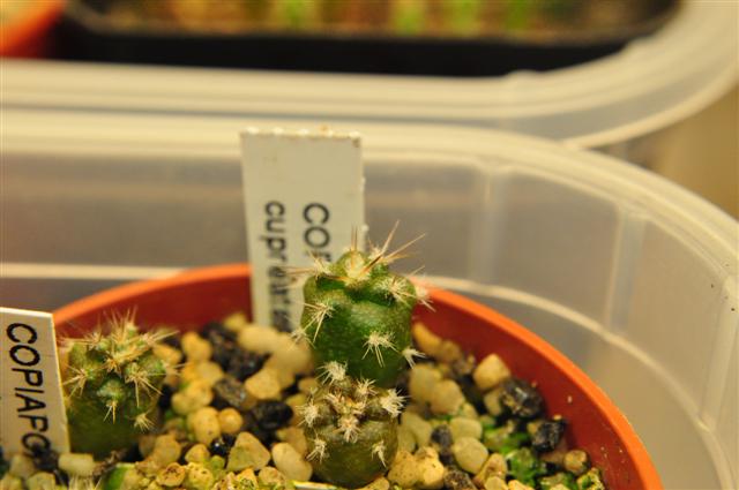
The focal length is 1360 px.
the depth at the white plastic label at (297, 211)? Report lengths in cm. about 15.1 cm
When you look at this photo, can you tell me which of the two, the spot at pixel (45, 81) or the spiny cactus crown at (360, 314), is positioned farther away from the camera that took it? the spot at pixel (45, 81)
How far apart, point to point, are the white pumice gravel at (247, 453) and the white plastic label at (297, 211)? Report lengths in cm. about 2.8 cm
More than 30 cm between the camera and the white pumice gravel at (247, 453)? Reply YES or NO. NO
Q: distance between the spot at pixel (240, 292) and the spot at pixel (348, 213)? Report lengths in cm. about 1.9 cm
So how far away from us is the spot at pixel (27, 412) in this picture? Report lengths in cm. about 14.0 cm
